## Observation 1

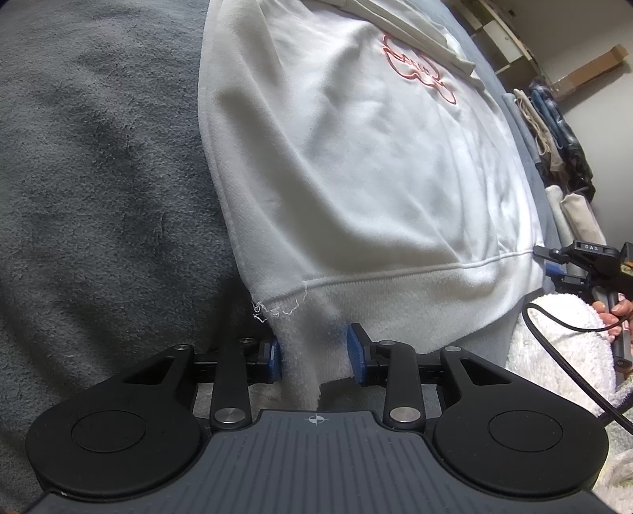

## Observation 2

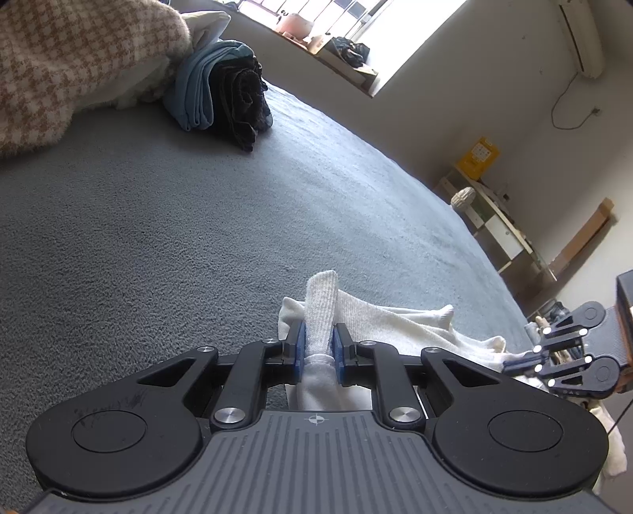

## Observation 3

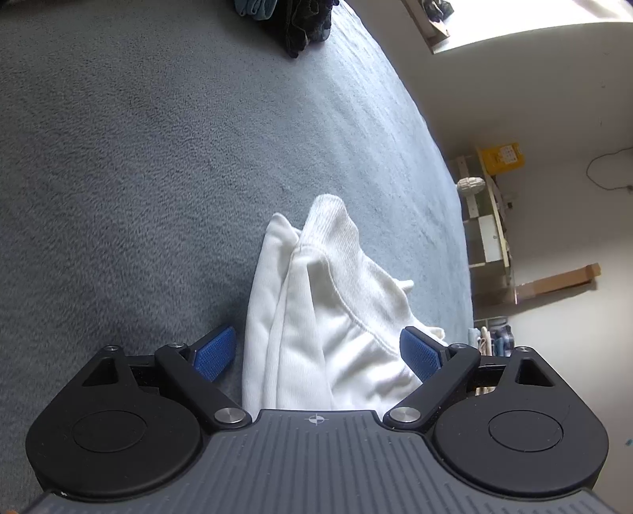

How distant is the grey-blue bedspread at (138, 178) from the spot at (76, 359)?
3.2 inches

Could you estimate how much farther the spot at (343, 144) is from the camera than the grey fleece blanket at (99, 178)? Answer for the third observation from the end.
2.9 inches

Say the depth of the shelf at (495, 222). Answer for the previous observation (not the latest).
57.3 inches

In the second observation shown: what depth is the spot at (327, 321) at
5.9 inches

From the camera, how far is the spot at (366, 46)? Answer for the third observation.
19.7 inches

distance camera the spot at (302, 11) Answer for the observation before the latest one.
57.4 inches

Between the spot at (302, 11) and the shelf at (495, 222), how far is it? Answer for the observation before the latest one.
71.5 inches

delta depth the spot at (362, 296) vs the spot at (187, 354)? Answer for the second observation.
6.0 inches

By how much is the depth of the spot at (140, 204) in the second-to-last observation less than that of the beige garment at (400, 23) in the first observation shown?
4.9 inches

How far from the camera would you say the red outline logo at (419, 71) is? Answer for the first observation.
10.9 inches

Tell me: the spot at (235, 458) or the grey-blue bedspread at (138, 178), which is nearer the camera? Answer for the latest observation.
the spot at (235, 458)

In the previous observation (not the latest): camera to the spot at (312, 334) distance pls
5.6 inches

